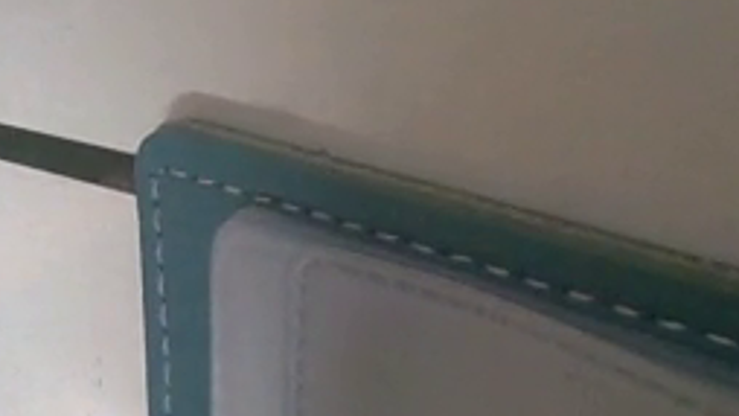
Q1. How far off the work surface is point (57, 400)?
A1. around 0.0 centimetres

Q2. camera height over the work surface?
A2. around 6.2 centimetres

